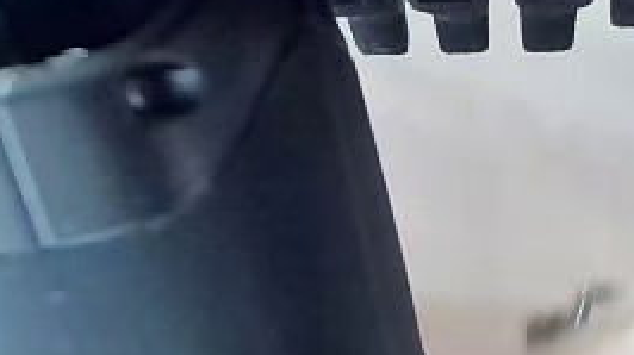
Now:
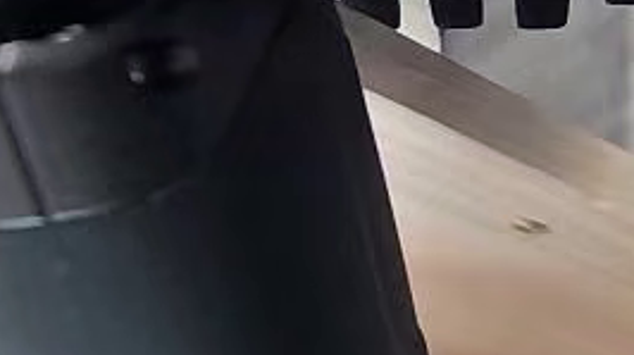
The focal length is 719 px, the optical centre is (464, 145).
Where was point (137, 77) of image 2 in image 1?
on the gripper
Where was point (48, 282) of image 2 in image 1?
on the gripper
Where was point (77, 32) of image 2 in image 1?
on the gripper
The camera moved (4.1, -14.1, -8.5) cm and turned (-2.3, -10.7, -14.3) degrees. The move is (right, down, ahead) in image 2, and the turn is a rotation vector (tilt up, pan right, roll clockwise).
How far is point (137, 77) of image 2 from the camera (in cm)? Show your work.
Match in image 1: it moves with the camera, so can't triangulate
Depth by eye ≈ 5.0 cm
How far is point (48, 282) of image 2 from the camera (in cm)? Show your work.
Match in image 1: it moves with the camera, so can't triangulate
Depth by eye ≈ 5.4 cm
